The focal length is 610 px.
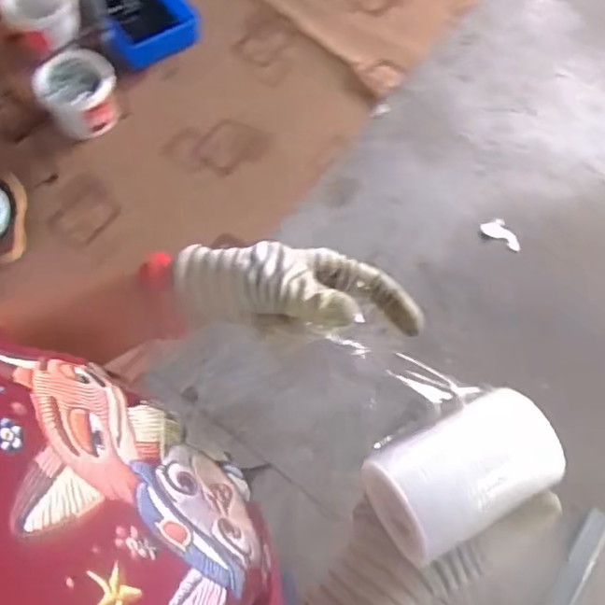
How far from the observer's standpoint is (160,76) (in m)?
1.807

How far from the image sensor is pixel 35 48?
1713 millimetres

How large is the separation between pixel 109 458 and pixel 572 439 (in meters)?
1.450

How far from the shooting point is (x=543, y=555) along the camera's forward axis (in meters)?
1.389

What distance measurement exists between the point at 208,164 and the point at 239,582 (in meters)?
1.526

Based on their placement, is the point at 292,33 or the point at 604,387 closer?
the point at 604,387

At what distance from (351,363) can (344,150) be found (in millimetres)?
677

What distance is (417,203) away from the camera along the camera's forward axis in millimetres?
1731

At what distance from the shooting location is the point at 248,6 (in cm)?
193.4

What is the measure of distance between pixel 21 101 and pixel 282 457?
1.159m

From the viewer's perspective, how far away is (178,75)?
181.2 cm

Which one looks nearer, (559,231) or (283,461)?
(283,461)

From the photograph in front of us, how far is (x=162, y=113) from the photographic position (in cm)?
176.2

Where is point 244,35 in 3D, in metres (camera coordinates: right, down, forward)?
(-0.176, -0.805, 1.853)

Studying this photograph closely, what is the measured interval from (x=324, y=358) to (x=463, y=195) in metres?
0.652

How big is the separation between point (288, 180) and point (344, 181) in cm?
15.8

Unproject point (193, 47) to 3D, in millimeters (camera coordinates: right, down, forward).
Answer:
(-322, -756, 1818)

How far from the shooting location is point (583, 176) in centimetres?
179.1

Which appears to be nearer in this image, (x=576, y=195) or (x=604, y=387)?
(x=604, y=387)

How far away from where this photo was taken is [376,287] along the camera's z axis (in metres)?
0.421

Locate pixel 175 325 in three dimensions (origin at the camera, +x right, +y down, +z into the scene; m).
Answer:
(-0.090, 0.016, 0.434)

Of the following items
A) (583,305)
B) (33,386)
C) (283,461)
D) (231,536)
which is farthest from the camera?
(583,305)

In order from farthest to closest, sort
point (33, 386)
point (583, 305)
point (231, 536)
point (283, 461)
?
point (583, 305) → point (283, 461) → point (231, 536) → point (33, 386)
